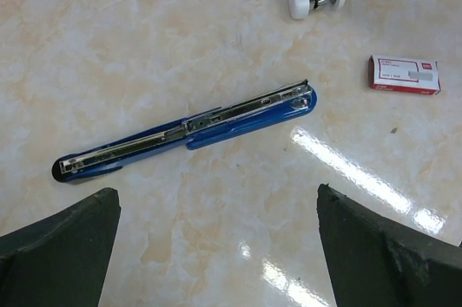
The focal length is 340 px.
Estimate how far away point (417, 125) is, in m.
0.369
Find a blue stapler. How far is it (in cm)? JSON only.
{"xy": [291, 101], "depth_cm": 35.9}
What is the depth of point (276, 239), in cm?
34.4
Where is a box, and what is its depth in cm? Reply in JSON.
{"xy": [392, 73], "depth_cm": 36.7}
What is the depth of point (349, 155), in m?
0.363
